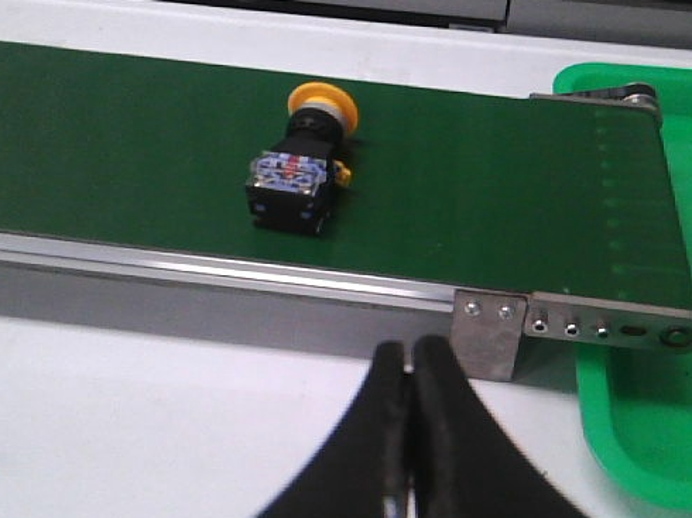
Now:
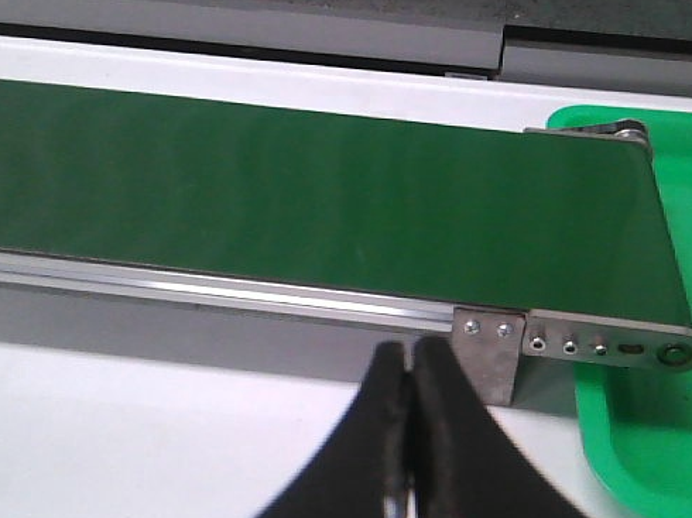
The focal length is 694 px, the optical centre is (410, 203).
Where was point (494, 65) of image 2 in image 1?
[501, 16]
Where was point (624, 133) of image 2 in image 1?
[633, 98]
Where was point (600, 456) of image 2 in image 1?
[602, 438]
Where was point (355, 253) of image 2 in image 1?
[356, 232]
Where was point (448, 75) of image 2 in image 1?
[452, 27]
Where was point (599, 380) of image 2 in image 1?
[600, 357]
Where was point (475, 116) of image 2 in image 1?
[479, 72]
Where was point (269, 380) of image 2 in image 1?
[271, 354]
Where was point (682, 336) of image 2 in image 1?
[686, 320]
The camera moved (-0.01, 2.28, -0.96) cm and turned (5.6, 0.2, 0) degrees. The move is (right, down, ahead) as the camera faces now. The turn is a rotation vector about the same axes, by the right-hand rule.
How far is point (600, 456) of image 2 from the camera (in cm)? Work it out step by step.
In image 1: (602, 438)
Lens distortion: small
With the camera's turn undone = (602, 438) rotated by (-5.6, -0.2, 0) degrees = (607, 516)
Parallax in y = 516 − 456 = 60 px
Pixels from centre = 516 − 203 = 313 px
Depth = (focal length × move down − pixels from centre × move ahead) / parallax = (694 × 2.28 − 313 × (-0.96)) / 60 = (1582.32 − (-300.48)) / 60 = 1882.8 / 60 = 31.4 cm
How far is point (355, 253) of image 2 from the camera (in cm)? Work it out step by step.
In image 1: (356, 232)
Lens distortion: small
With the camera's turn undone = (356, 232) rotated by (-5.6, -0.2, 0) degrees = (353, 300)
Parallax in y = 300 − 253 = 47 px
Pixels from centre = 300 − 203 = 97 px
Depth = (focal length × move down − pixels from centre × move ahead) / parallax = (694 × 2.28 − 97 × (-0.96)) / 47 = (1582.32 − (-93.12)) / 47 = 1675.44 / 47 = 35.6 cm
